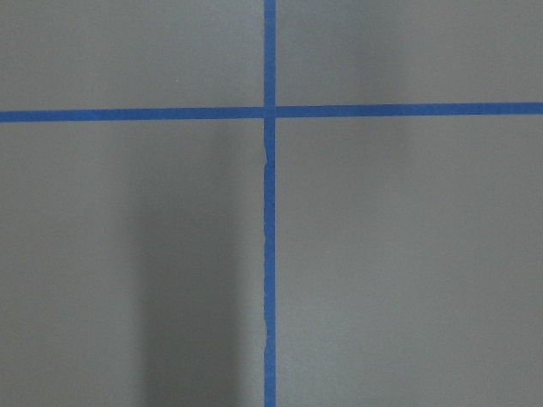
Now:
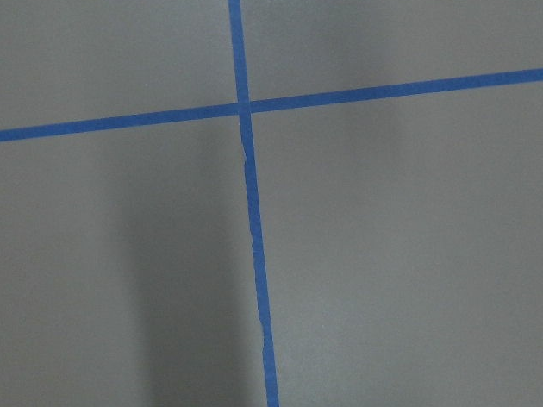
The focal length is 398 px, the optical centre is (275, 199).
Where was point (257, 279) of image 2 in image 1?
[266, 279]
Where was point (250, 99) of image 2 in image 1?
[276, 104]
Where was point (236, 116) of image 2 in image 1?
[261, 119]
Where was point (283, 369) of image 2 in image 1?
[282, 369]
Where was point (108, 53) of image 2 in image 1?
[142, 45]
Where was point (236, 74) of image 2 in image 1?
[265, 79]
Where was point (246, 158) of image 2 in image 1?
[267, 161]
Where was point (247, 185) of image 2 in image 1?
[265, 187]
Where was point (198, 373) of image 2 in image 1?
[199, 366]
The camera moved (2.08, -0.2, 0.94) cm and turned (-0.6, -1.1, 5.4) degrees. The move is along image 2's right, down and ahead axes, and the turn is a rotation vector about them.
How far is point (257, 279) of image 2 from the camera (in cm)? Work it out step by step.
Match in image 1: (266, 279)
Lens distortion: small
With the camera's turn undone = (266, 279) rotated by (0.6, 1.1, -5.4) degrees = (281, 275)
Parallax in x = 281 - 257 = 24 px
Pixels from centre = 281 - 275 = 6 px
Depth = (focal length · move right - pixels from centre · move ahead) / parallax = (398 · 2.08 - 6 · 0.94) / 24 = (827.84 - 5.64) / 24 = 822.2 / 24 = 34.3 cm
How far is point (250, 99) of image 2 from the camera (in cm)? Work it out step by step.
Match in image 1: (276, 104)
Lens distortion: small
With the camera's turn undone = (276, 104) rotated by (0.6, 1.1, -5.4) degrees = (274, 100)
Parallax in x = 274 - 250 = 24 px
Pixels from centre = 274 - 275 = -1 px
Depth = (focal length · move right - pixels from centre · move ahead) / parallax = (398 · 2.08 - (-1) · 0.94) / 24 = (827.84 - (-0.94)) / 24 = 828.78 / 24 = 34.5 cm
